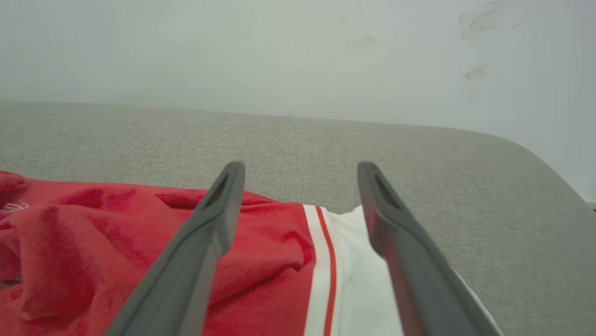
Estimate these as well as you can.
From the camera's viewpoint, the farther of the garment near <70, 251> and the pale wall near <276, 33> is the pale wall.
Relative to the camera, point <337, 212> sits at a depth of 24.6 cm.
The depth of point <531, 105> is 55.2 cm.
Comparing point <188, 286> and point <458, 157>, the more distant object is point <458, 157>.
The depth of point <39, 35> is 53.2 cm.
Along the camera's viewing axis, point <398, 164> is 31.1 cm out.
The camera sees point <442, 196> at a depth of 27.4 cm.
The segment joining the garment near <70, 251> and point <39, 35> has a length of 64.6 cm.
